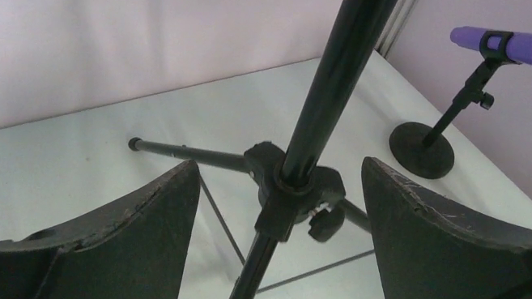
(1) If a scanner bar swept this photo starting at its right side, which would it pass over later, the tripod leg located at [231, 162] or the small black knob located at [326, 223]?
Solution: The tripod leg
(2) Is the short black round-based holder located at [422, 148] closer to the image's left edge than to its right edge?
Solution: No
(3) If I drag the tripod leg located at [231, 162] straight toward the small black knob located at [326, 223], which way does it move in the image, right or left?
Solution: Right
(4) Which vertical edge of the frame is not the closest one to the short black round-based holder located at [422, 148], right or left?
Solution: Left
